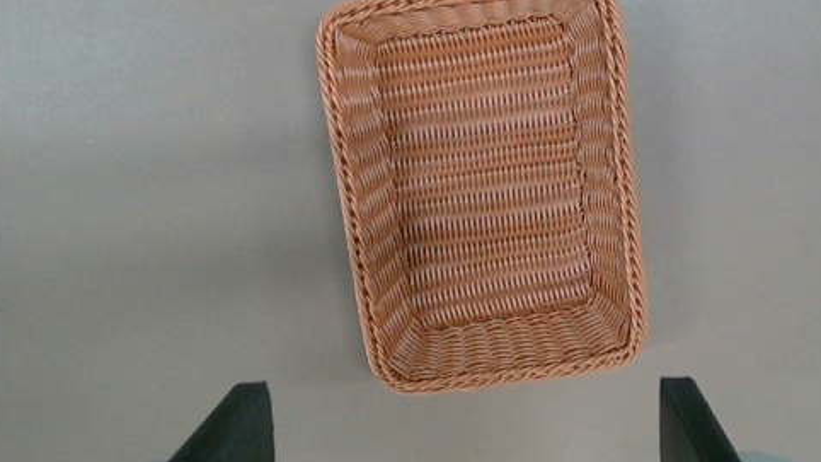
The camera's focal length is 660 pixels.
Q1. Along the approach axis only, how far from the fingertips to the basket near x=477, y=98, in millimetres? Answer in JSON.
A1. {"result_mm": 434}

